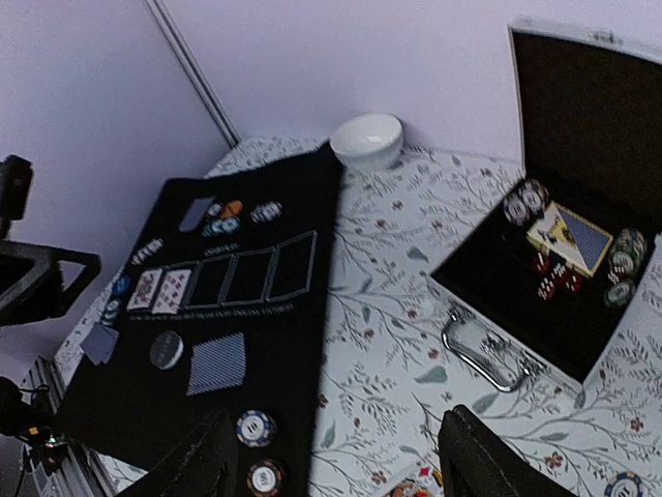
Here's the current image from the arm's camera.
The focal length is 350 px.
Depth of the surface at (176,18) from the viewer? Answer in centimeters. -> 63 centimeters
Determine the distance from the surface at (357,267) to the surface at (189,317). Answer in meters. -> 0.26 meters
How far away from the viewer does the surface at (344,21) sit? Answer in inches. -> 18 inches
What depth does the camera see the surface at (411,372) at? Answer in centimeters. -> 34 centimeters
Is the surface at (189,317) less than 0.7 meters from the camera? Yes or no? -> yes
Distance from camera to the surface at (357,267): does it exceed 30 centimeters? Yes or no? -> yes
